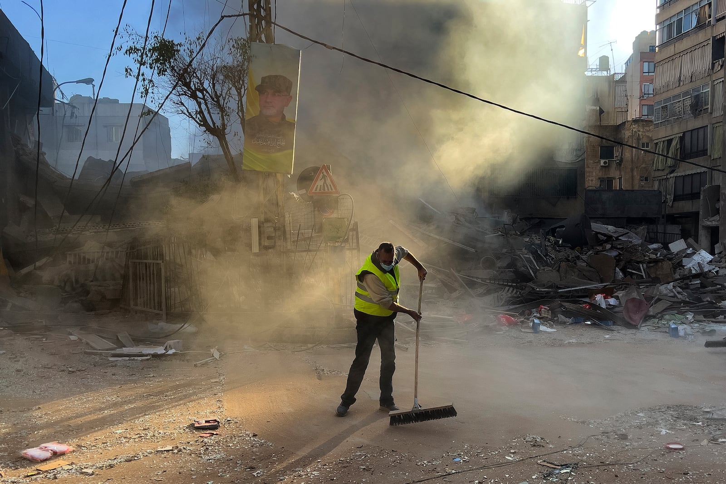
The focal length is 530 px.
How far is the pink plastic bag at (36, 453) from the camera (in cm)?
358.4
